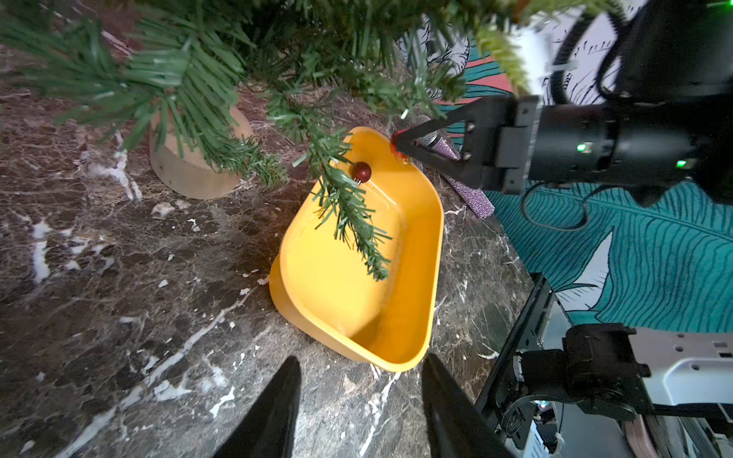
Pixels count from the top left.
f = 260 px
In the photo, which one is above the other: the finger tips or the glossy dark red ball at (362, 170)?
the glossy dark red ball at (362, 170)
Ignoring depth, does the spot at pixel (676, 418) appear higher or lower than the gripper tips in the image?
lower
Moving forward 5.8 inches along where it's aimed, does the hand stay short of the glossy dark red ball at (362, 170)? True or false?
true
